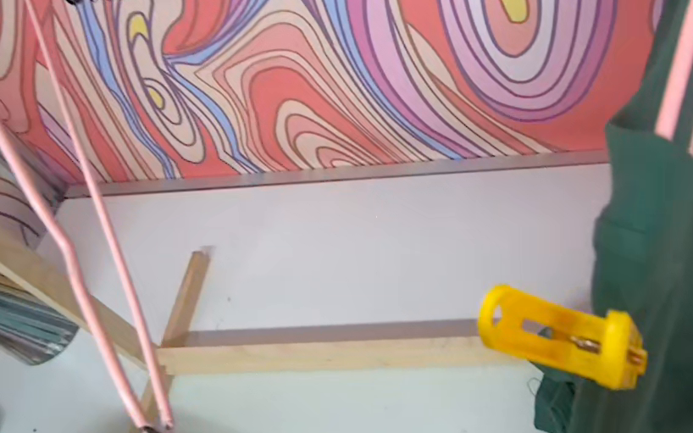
(1) Is point column 300, row 175 nearer the camera than point column 430, row 414, or is it the reverse? Answer in a sentence.
Solution: From the camera's viewpoint, the closer of point column 300, row 175 and point column 430, row 414 is point column 430, row 414.
(2) Is point column 284, row 415 nearer the camera than point column 257, row 280, or is it the reverse? Answer in a sentence.
Solution: From the camera's viewpoint, the closer of point column 284, row 415 and point column 257, row 280 is point column 284, row 415.
(3) What distance separates point column 249, row 380 from point column 284, row 415? Report lengths in millimeters. Roughly is fine. Answer in a sentence.
Solution: Taking depth into account, point column 249, row 380 and point column 284, row 415 are 60mm apart.
(4) Where along the depth axis is point column 249, row 380, counting from the camera? Report lengths in millimeters. Roughly is fine. Answer in a sentence.
Solution: The range from the camera to point column 249, row 380 is 654mm.
(5) what is distance of point column 256, row 340 to the camera
Report lengths in millimeters. Roughly is fine. Answer in a sentence.
Solution: Point column 256, row 340 sits 680mm from the camera.
(6) Where along the depth axis is point column 310, row 27, counting from the camera? Report lengths in millimeters. Roughly is fine. Answer in a sentence.
Solution: The depth of point column 310, row 27 is 651mm.
(7) Estimate the distance that separates point column 256, row 340 and point column 310, row 27. Report lengths in millimeters. Roughly is fine. Answer in a sentence.
Solution: The distance from point column 256, row 340 to point column 310, row 27 is 338mm.
